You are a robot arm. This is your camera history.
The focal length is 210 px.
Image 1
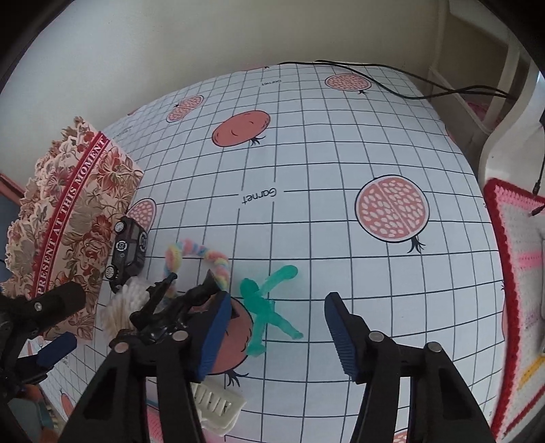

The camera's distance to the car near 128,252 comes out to 15.4 centimeters.
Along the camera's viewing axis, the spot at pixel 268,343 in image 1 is 13.3 centimeters out.
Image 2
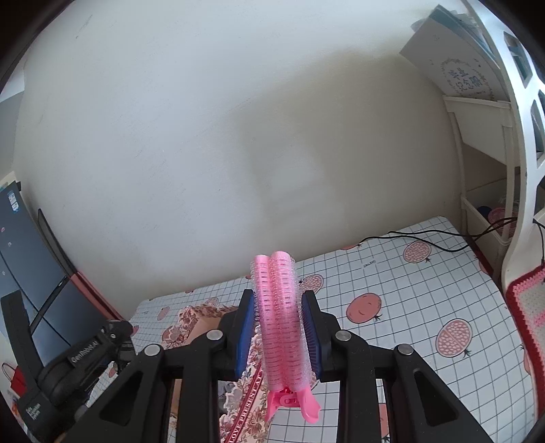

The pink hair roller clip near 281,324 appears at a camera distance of 11.0 centimeters.
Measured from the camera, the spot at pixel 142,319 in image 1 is 10.8 centimeters away.
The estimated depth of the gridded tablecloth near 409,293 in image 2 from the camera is 32.3 centimeters.
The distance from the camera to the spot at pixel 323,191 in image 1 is 16.7 centimeters.
